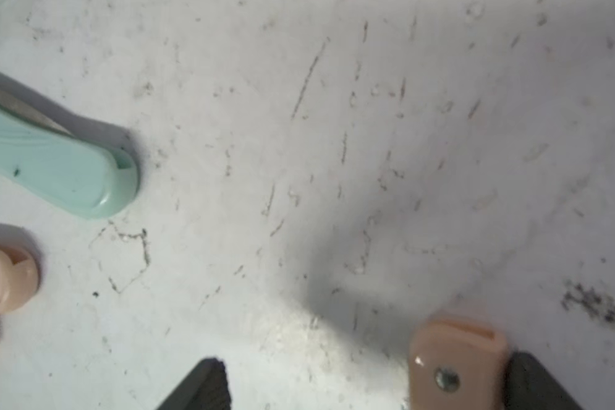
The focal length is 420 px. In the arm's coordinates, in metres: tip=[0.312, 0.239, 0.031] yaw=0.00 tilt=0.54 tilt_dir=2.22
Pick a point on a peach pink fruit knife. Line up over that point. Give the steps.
Peach pink fruit knife: at (455, 409)
Spot straight below the gripper: (382, 350)
Gap right in the image ≈ 0.020 m
Gap up in the image ≈ -0.005 m
Image right, in the arm's axes = (cos(yaw), sin(yaw)) = (cos(0.00), sin(0.00)) = (1.000, 0.000)
Image up, in the arm's axes = (-sin(yaw), cos(yaw)) = (0.000, 1.000)
Move = gap right · image right + gap up · image up = 0.020 · (1.000, 0.000) + (-0.005) · (0.000, 1.000) = (0.020, -0.005) m
Target = tip + move = (0.312, 0.239) + (0.020, -0.005) = (0.332, 0.234) m
Distance to move = √(0.020² + (-0.005)²) = 0.021 m
Lined up before moving (within 0.02 m)? 0.021 ≥ 0.02, so no
